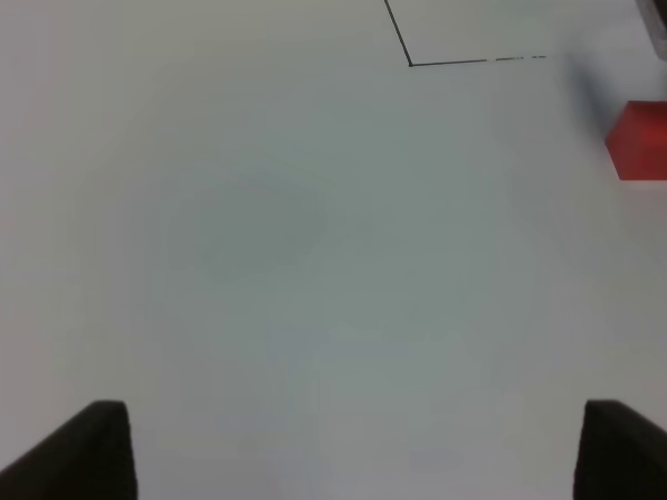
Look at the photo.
How far into the scene is the spot at [217, 88], counting from the camera? (in cm) Answer in JSON.
Answer:
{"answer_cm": 41.2}
Which of the two, the spot at [25, 265] or the spot at [237, 463], is further from the camera? Answer in JSON.
Answer:
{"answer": "spot at [25, 265]"}
Tell me whether the spot at [421, 427] is closer to the camera than the spot at [665, 241]. Answer in JSON.
Answer:
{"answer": true}
What's the distance from my viewpoint to the spot at [351, 459]? (in cm) Answer in JSON.
Answer:
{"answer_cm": 28.8}
What depth would a depth sensor at the camera report for the spot at [584, 252]? (in cm) Answer in JSON.
Answer:
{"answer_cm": 35.9}
